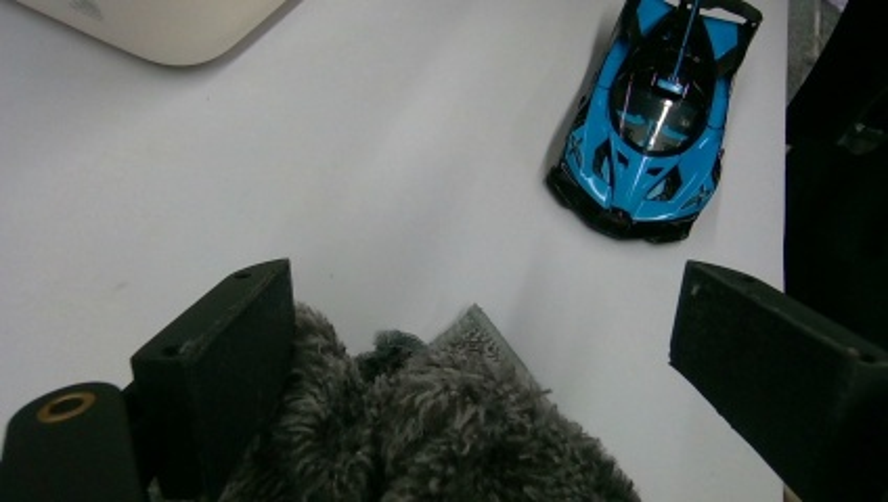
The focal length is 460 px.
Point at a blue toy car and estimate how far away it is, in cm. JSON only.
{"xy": [633, 176], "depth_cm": 19.4}
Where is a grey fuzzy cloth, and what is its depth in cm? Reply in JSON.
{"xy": [417, 421], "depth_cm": 7.8}
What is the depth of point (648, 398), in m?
0.172
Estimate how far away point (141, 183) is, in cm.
20.0
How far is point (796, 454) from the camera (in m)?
0.068
